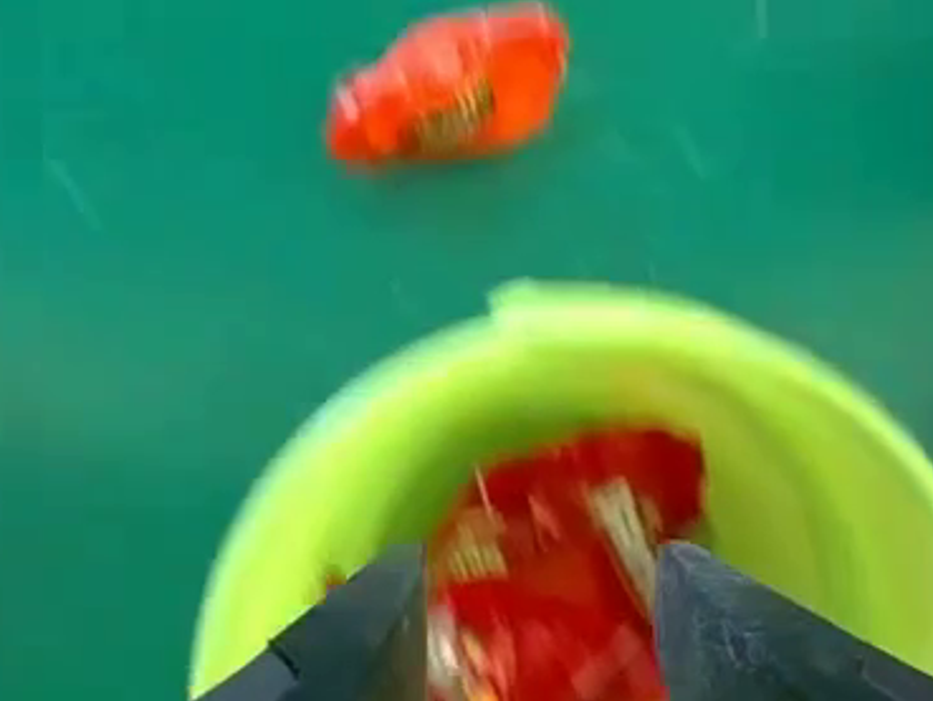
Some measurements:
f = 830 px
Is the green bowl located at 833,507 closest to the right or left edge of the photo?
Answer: Right
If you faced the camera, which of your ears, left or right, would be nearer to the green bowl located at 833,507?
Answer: Left
